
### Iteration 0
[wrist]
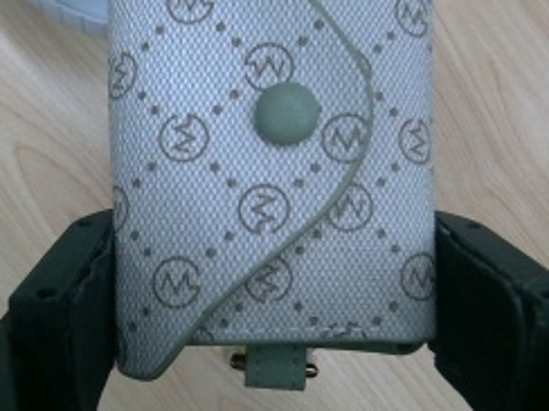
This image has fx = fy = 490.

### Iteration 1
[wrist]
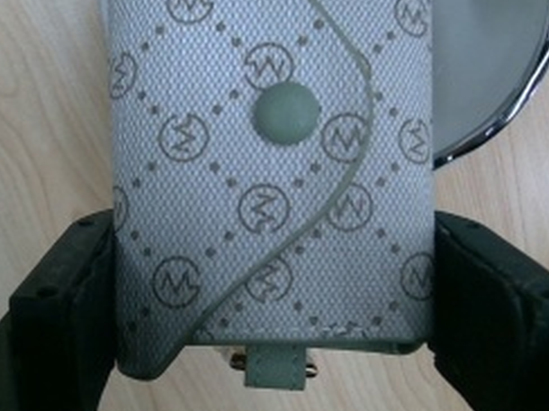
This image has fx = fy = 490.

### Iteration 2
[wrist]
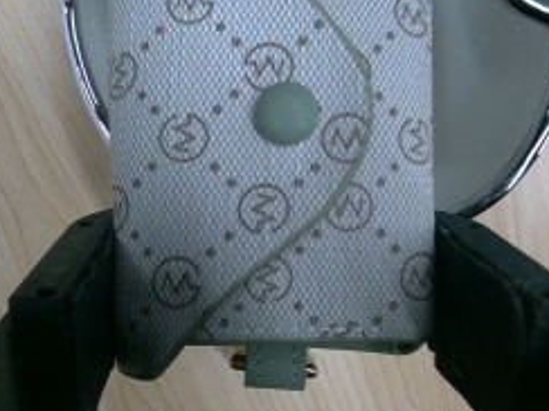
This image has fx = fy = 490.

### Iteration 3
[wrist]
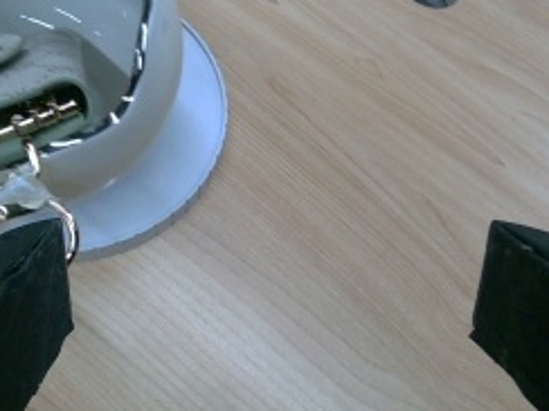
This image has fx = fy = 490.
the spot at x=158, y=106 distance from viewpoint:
178 millimetres.
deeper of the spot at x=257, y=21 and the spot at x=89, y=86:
The spot at x=257, y=21.
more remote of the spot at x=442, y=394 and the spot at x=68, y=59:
The spot at x=442, y=394.
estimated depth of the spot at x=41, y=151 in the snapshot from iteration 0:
210 millimetres.
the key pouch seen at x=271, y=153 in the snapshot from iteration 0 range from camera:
75 millimetres.
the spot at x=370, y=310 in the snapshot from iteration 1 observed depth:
79 millimetres.
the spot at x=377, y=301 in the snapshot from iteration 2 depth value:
79 millimetres.
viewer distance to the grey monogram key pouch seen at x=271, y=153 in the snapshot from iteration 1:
77 millimetres.
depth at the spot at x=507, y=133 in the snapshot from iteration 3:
325 millimetres.
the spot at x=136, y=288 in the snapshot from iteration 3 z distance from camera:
230 millimetres.
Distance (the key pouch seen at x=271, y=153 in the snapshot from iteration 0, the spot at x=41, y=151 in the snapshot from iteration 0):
171 millimetres.
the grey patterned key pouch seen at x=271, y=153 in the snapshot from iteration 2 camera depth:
77 millimetres.
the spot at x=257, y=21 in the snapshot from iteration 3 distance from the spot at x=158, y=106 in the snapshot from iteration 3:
161 millimetres.
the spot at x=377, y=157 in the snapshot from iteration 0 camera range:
78 millimetres.
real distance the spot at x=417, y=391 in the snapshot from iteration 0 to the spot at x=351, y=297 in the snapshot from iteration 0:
204 millimetres.
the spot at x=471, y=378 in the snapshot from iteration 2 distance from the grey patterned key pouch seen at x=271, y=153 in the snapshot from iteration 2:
46 millimetres.
